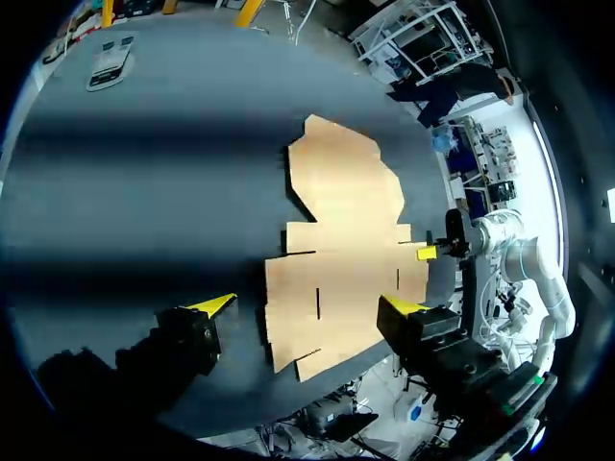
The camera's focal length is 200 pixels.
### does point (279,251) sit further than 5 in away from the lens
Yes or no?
Yes.

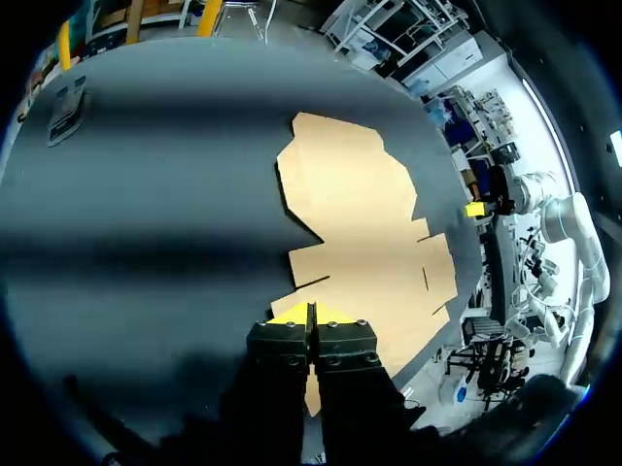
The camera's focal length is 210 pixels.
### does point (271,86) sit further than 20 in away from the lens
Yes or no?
No.

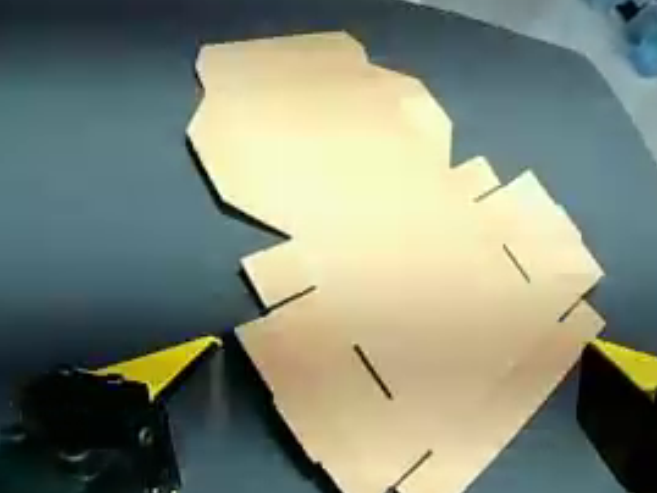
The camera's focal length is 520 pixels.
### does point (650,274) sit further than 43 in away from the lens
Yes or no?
No.

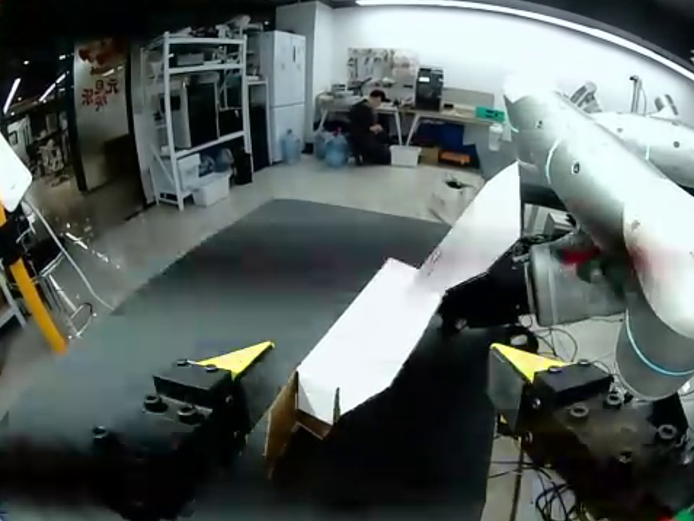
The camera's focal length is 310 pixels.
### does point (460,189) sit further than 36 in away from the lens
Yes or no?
Yes.

